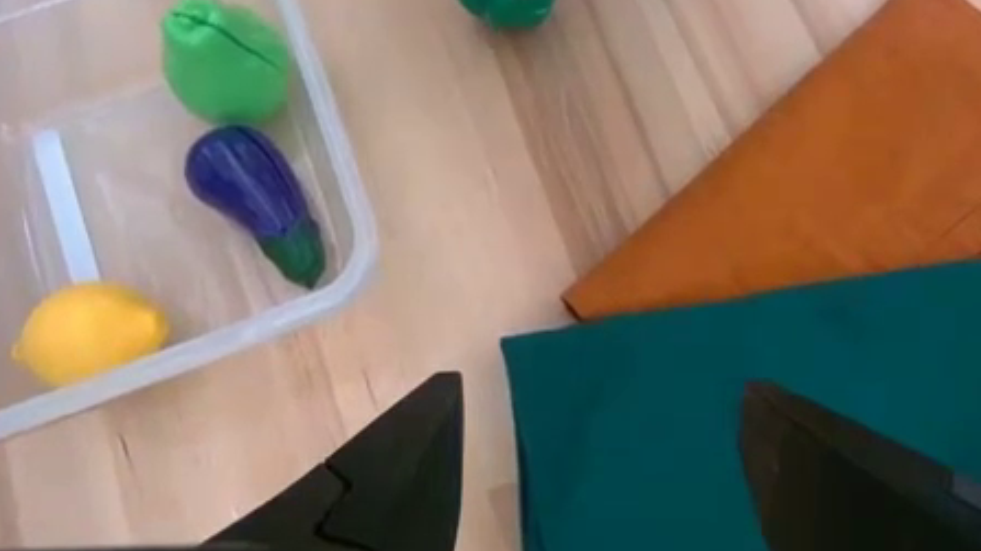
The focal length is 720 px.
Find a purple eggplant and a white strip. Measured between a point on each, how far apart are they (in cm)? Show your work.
Purple eggplant: pixel (242, 181), depth ≈ 27.7 cm
White strip: pixel (77, 249), depth ≈ 30.4 cm
Offset across the image ≈ 8.6 cm
Depth offset = 30.4 − 27.7 = 2.7 cm
Distance = √(offset across the image² + depth offset²) = √(8.6² + 2.7²) = 9.0 cm
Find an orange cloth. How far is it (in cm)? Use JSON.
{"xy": [931, 148], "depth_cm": 30.9}
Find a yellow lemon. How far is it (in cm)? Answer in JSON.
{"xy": [91, 328], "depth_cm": 25.6}
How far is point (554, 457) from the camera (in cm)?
26.7
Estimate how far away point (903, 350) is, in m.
0.28
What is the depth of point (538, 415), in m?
0.27
